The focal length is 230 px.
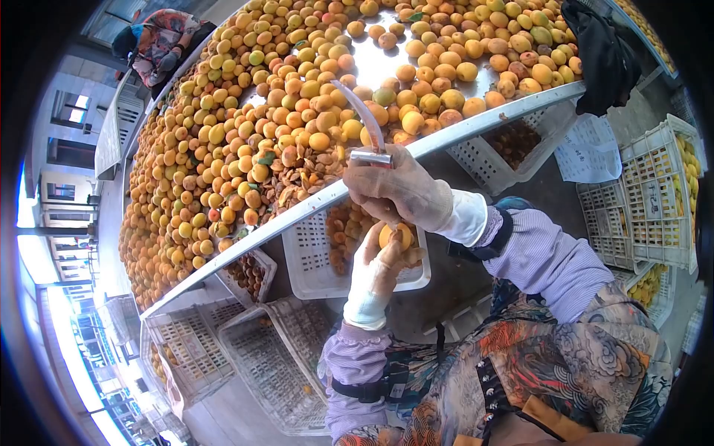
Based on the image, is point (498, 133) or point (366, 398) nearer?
point (366, 398)

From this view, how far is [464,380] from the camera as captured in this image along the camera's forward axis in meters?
0.249

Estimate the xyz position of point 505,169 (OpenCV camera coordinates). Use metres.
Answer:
(0.323, -0.137, 0.449)

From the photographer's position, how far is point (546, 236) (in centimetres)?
20.6

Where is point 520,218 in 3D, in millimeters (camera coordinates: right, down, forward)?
(181, -12, 226)

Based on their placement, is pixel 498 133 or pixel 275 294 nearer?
pixel 498 133

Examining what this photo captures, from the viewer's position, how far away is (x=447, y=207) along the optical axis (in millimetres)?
213

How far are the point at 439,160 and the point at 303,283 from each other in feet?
1.980

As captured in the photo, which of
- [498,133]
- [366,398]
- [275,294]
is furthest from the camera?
[275,294]

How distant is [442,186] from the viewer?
22.1 centimetres

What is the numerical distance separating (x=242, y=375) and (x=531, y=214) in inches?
38.67

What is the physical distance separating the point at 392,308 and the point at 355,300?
0.503m

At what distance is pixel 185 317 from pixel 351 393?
30.96 inches

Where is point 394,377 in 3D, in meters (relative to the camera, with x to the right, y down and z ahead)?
(0.043, 0.234, 0.300)

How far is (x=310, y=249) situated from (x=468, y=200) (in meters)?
0.550

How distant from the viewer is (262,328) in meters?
0.876

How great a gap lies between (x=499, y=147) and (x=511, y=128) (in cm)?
11.4

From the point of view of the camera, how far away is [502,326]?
30.6 centimetres

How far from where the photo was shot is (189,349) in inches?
21.69

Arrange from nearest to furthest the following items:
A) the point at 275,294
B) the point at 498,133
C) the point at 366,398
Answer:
the point at 366,398 → the point at 498,133 → the point at 275,294

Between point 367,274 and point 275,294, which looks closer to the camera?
point 367,274

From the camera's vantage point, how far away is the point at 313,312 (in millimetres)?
811

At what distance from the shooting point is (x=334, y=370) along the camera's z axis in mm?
286
